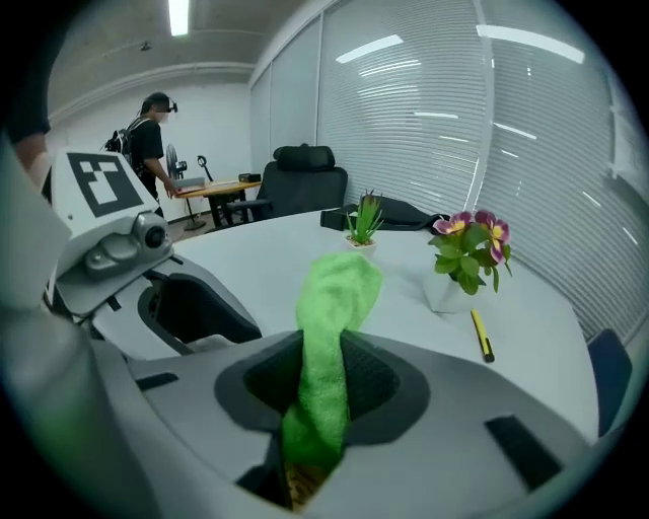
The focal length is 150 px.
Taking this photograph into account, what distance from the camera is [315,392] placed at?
8.9 cm

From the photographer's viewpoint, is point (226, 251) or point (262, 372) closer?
point (262, 372)

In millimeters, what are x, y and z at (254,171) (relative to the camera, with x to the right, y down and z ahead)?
(-1341, -1619, 2542)

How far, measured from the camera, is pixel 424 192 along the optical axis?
59.8cm

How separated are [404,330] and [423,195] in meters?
0.68

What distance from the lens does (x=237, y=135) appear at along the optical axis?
85.42 inches

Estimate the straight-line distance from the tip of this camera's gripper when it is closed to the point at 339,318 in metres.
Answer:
0.02

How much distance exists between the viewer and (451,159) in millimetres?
453

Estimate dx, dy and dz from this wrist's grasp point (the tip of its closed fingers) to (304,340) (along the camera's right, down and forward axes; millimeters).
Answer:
(-7, 5, -9)

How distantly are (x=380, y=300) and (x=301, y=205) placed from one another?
83.0cm

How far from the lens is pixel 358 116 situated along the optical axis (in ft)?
2.28

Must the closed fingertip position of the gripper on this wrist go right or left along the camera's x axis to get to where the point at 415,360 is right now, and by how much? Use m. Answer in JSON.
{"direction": "right", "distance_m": 0.049}

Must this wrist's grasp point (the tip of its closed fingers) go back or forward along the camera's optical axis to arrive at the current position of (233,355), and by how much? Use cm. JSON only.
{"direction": "back", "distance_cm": 4.7}

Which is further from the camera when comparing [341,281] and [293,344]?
[341,281]

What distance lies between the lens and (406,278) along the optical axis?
0.858 ft

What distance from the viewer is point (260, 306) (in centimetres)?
19.2

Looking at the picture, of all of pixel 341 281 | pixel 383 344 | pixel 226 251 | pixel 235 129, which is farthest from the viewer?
pixel 235 129

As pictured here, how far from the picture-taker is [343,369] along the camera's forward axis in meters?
0.09

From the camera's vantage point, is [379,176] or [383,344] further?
[379,176]

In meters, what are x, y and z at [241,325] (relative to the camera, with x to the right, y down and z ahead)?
(-0.072, 0.060, 0.117)

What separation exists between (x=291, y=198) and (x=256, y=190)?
193.2cm

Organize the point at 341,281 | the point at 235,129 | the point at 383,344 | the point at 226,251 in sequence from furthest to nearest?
the point at 235,129, the point at 226,251, the point at 341,281, the point at 383,344

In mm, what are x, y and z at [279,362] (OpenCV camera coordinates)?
(-24, 57, 71)

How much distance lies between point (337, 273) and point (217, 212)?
6.380 feet

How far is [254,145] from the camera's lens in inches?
87.21

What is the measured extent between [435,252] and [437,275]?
0.21 metres

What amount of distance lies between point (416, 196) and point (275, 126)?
5.997 ft
